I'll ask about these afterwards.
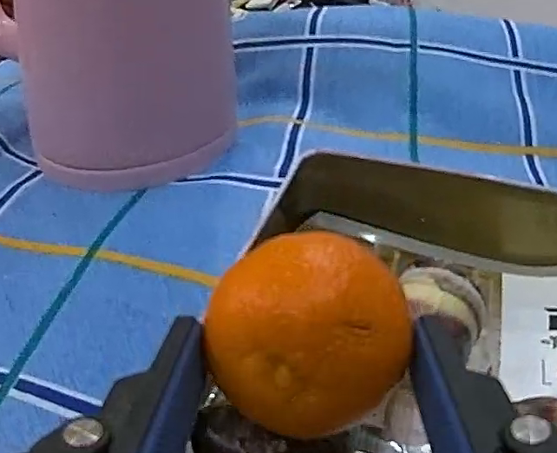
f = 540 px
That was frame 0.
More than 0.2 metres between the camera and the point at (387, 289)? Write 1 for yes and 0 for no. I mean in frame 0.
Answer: 0
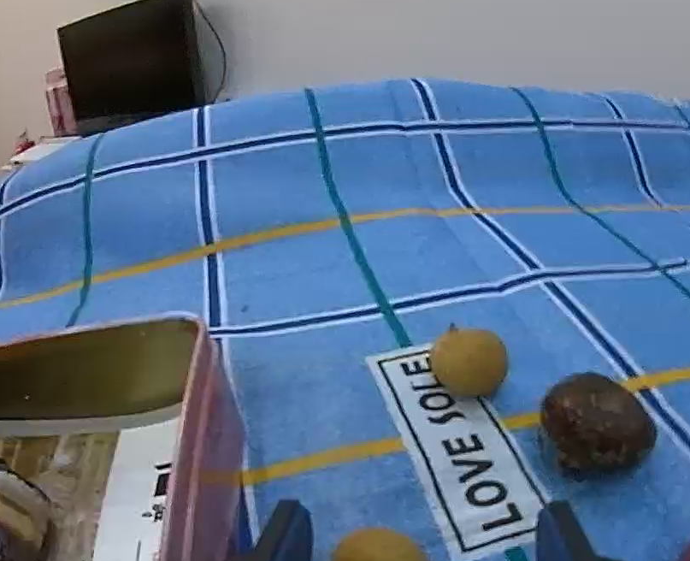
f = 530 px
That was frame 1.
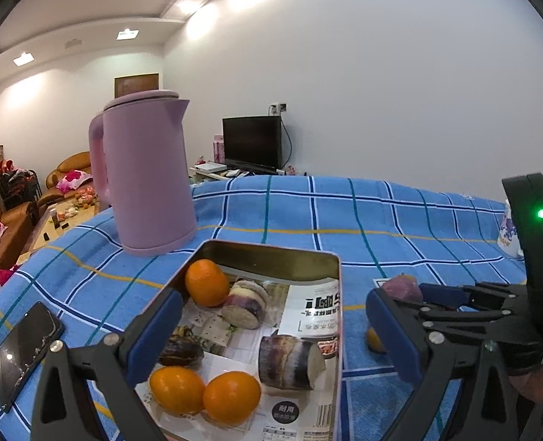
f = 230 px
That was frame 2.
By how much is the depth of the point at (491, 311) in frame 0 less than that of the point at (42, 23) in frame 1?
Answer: 1.803 metres
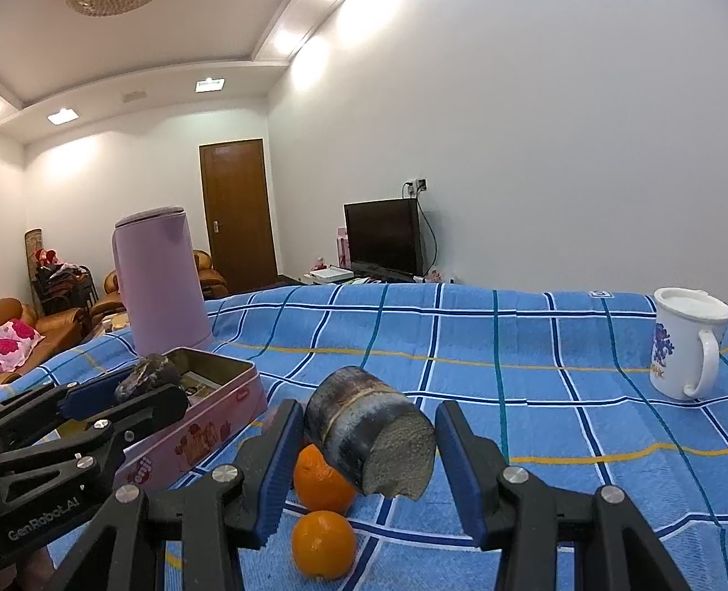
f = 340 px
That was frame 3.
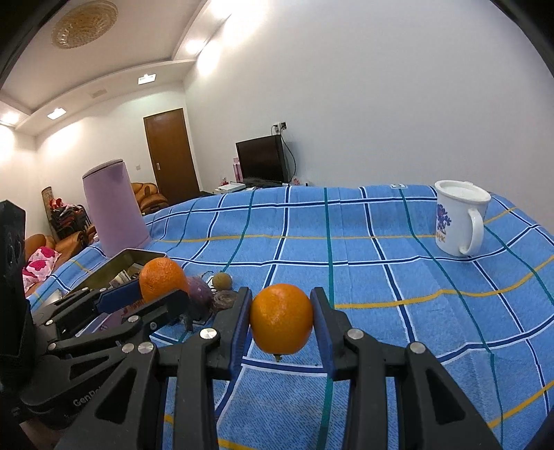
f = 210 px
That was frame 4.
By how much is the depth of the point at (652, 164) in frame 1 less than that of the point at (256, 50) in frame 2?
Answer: 1.376 metres
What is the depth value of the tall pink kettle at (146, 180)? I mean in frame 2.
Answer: 0.268 metres
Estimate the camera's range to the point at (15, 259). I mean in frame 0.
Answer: 0.238 metres
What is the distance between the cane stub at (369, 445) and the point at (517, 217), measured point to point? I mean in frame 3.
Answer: 1.567 metres
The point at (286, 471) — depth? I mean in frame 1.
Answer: 0.166 metres
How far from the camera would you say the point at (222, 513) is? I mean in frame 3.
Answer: 0.061 metres
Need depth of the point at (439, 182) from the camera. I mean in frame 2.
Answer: 1.092 metres
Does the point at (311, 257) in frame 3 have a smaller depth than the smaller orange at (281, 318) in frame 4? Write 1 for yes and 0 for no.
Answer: 0
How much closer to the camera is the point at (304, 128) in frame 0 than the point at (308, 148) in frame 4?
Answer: 1.321 metres
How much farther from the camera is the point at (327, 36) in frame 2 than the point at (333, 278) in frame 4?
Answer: 0.982 metres
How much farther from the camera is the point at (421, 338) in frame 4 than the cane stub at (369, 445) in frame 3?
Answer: 0.050 metres
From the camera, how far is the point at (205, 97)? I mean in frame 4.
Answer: 2.748 metres
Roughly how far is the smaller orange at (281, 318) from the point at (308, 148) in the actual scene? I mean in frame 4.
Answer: 1.774 metres
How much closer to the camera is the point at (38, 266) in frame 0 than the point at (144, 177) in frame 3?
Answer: 3.318 metres
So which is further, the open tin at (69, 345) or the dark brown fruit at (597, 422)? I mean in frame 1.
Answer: the open tin
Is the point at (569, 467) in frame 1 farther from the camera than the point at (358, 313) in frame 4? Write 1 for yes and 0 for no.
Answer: 0
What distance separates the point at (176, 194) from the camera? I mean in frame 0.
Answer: 0.290 metres
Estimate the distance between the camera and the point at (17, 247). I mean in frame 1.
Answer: 0.306 metres
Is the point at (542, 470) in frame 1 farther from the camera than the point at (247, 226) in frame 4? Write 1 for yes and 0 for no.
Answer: 0
